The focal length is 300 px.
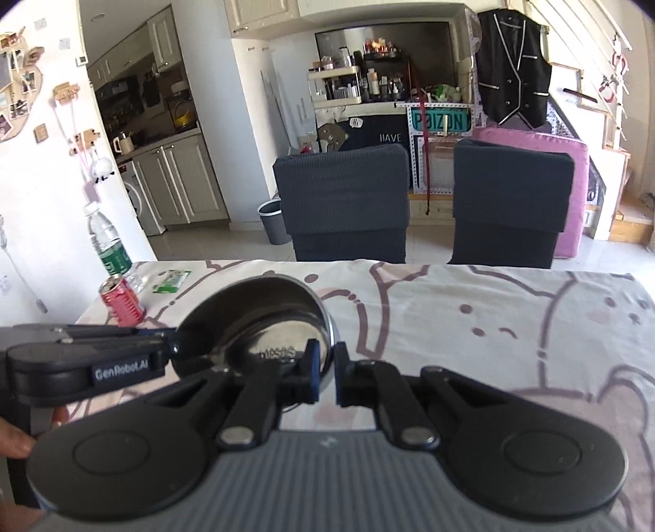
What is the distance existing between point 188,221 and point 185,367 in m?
2.746

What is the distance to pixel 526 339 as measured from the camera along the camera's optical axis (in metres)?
0.344

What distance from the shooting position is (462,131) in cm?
156.3

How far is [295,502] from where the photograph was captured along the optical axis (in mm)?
38

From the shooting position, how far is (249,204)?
2288 millimetres

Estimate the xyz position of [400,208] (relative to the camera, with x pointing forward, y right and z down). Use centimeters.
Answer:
(86.8, 21.8, -20.6)

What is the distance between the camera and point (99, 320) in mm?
536

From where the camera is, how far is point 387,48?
1.448 meters

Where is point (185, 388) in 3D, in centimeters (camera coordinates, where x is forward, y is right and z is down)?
(7.7, -4.1, 3.2)

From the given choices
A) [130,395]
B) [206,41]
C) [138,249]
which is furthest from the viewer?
[206,41]

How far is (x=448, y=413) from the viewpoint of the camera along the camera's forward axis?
0.064m

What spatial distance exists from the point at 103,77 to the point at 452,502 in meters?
3.415

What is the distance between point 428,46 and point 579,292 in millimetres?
2122

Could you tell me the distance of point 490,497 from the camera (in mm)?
35

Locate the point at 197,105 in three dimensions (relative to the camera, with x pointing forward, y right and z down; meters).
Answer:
(1.830, -0.945, -1.267)

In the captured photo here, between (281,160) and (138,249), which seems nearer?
(281,160)

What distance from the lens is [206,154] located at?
2.115 metres

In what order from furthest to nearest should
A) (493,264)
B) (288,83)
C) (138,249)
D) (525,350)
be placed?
(288,83) > (138,249) > (493,264) > (525,350)

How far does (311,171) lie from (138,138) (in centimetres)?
271.3

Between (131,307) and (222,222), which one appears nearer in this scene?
(131,307)

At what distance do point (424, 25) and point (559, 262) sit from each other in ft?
6.137

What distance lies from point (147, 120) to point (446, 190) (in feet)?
9.636

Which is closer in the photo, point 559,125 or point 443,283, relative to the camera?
point 443,283
